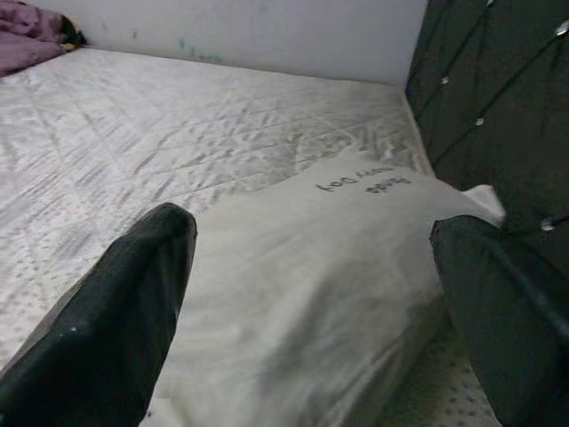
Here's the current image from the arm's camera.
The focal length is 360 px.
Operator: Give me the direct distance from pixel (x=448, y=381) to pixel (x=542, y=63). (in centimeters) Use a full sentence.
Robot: Between pixel (x=448, y=381) and pixel (x=542, y=63), the distance is 43.8 centimeters.
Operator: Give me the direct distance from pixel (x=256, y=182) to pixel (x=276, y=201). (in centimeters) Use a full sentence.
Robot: Between pixel (x=256, y=182) and pixel (x=276, y=201), the distance is 31.6 centimeters.
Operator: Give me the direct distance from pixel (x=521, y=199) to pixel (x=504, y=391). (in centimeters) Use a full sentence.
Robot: Between pixel (x=521, y=199) and pixel (x=504, y=391), the distance is 50.1 centimeters.
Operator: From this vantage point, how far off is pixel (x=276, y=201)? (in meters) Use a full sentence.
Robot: From where the picture was taken, pixel (x=276, y=201) is about 0.471 meters away.
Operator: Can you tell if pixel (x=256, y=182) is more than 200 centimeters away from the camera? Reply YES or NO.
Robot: NO.
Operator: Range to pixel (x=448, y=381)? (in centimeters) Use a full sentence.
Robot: Seen from the camera, pixel (x=448, y=381) lies at a depth of 45.0 centimeters.
